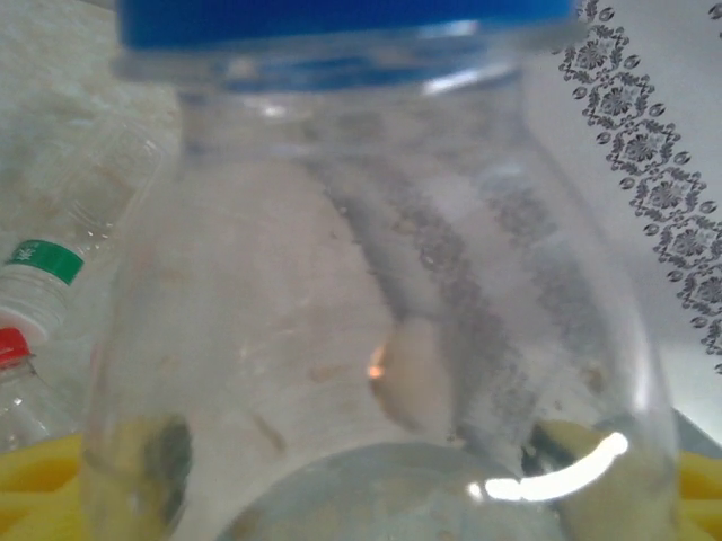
Going by depth from the camera, is the spot at pixel (627,266) the nearer one relative to the spot at pixel (77,502)? Write 1 for yes and 0 for no.
0

Which has more distance from the camera: the spot at pixel (89,365) or the spot at pixel (105,214)?
spot at pixel (105,214)

what is distance between the spot at pixel (627,266) and the spot at pixel (683,253)
In metres, please. Number only.
0.055

Where along the depth axis is the spot at pixel (639,99), counting from the camera? In metres, please. Number only.
0.484

So how far away from us is the spot at pixel (683,253) in this picture? In metres, please. Number only.
0.494

Tell me the distance between the camera and the spot at pixel (626,240). In metres, please. Number only.
0.519

How much is the distance from the spot at pixel (626,240) to the spot at pixel (89,365)? In metres, please. Number only.
0.555

